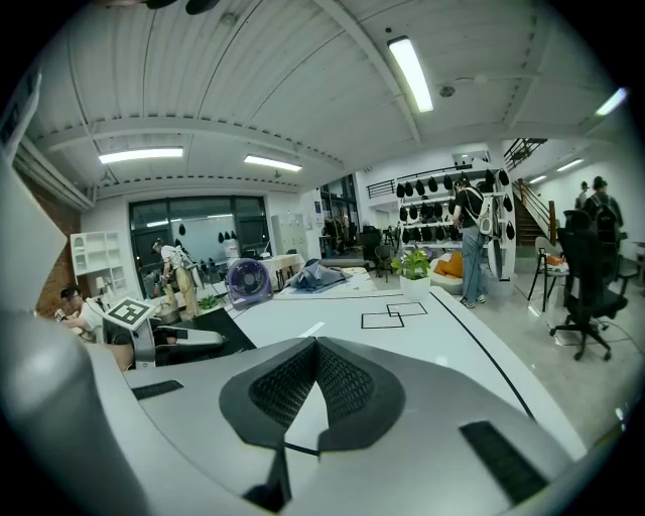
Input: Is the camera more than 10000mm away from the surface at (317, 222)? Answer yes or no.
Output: No
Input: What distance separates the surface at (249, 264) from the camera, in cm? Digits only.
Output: 54.7
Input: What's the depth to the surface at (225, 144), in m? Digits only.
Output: 2.045
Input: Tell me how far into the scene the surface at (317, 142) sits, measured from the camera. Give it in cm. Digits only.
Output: 260.1
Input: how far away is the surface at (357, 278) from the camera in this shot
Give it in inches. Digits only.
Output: 45.3
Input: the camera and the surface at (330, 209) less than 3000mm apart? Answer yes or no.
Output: No
